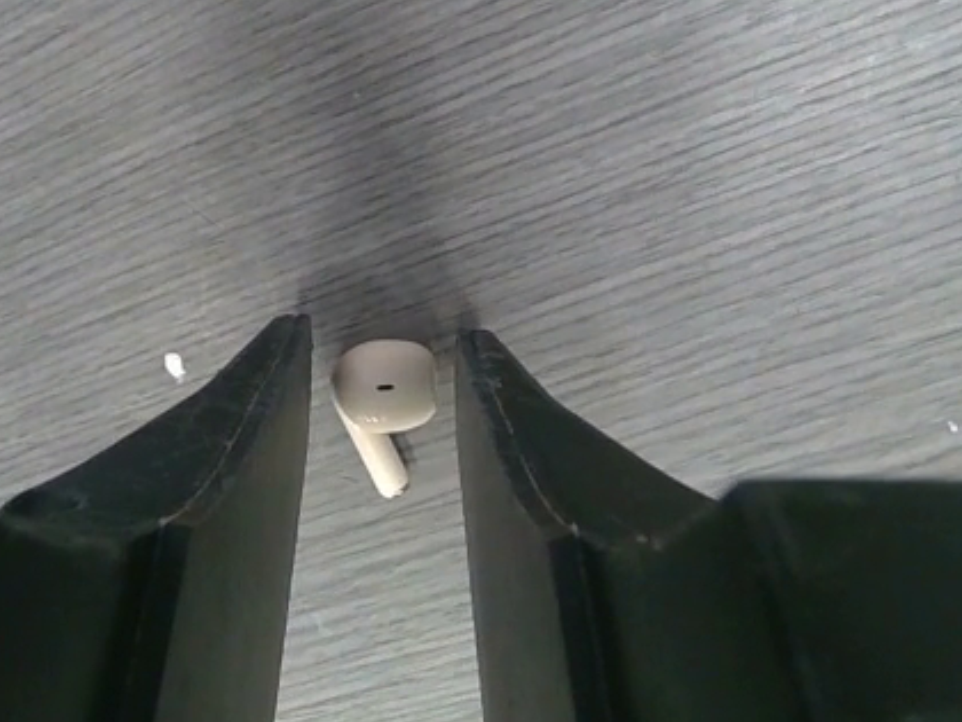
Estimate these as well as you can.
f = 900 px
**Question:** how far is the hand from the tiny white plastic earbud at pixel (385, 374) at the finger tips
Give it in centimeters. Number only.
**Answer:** 0.7

